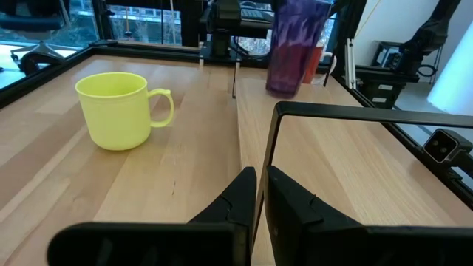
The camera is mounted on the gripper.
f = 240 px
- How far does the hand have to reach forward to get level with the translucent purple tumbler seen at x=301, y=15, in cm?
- 34.1 cm or so.
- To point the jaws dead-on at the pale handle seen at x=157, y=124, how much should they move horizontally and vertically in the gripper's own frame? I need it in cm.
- The gripper should go 14.4 cm left and 6.2 cm down.
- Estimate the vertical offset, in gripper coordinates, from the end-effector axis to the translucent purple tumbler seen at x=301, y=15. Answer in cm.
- Move the gripper 10.8 cm up.
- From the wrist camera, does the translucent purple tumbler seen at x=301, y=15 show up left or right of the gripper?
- Right, judging by the image.
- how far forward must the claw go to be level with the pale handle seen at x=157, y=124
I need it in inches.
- Approx. 10.9 in.
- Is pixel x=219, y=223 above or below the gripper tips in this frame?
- Pixel x=219, y=223 appears below the gripper tips in the frame.
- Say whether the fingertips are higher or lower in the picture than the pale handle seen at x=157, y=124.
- The fingertips are lower in the picture.
